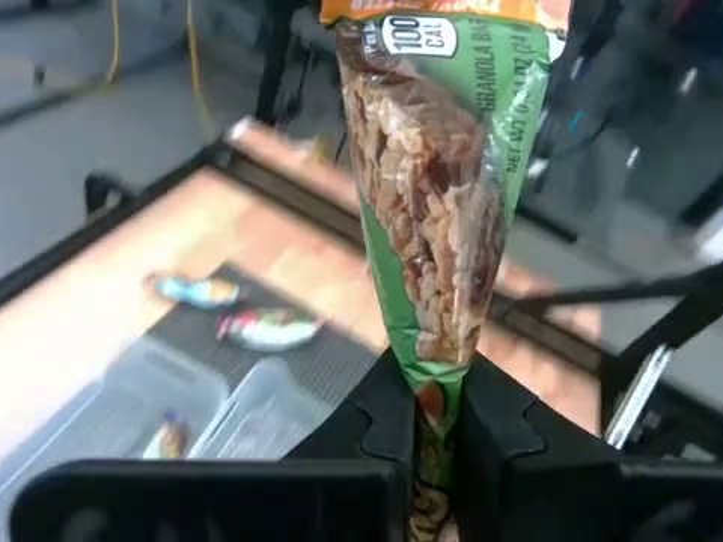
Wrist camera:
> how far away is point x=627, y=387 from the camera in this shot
72.1 cm.
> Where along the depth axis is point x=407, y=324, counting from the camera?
I'd say 8.3 cm.
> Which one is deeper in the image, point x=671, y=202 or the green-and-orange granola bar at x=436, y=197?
The more distant is point x=671, y=202.
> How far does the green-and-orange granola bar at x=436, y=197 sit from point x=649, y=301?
approx 69.2 cm
